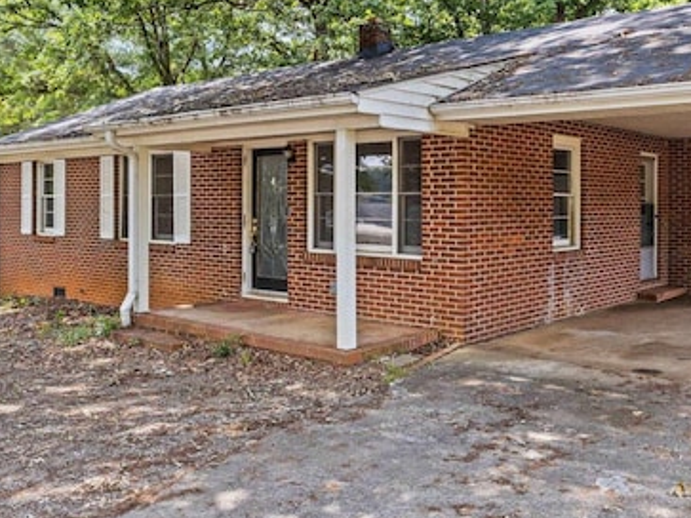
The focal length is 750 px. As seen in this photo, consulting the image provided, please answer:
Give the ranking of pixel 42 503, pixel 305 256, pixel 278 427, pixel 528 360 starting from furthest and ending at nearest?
pixel 305 256, pixel 528 360, pixel 278 427, pixel 42 503

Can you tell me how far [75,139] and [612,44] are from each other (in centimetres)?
804

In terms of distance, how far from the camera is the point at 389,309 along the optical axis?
27.1 ft

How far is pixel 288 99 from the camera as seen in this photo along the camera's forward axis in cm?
722

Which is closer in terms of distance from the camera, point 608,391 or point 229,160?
point 608,391

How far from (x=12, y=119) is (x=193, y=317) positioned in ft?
60.2

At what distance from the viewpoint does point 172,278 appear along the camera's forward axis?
11.3m

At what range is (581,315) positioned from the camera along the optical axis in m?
9.13

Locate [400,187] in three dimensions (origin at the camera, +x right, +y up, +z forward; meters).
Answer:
(0.61, 0.78, 8.15)

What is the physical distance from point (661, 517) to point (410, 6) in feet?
55.9

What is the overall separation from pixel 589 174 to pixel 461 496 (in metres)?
6.09

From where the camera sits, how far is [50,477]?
4.73 metres

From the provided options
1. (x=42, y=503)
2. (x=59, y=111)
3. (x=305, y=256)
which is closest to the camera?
(x=42, y=503)

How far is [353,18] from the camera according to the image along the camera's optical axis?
18.1 m

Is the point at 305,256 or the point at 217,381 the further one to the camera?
the point at 305,256

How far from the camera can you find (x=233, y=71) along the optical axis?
22287mm

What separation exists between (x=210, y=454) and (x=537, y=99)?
377cm

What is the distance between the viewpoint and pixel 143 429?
565 cm

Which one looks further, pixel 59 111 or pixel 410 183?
pixel 59 111

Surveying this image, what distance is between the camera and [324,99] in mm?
6657

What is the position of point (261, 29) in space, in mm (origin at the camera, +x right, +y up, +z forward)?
(-2250, 6242, 20530)

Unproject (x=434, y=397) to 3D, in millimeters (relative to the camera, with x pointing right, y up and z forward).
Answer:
(718, -1089, 6013)

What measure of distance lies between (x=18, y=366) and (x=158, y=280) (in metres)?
3.49
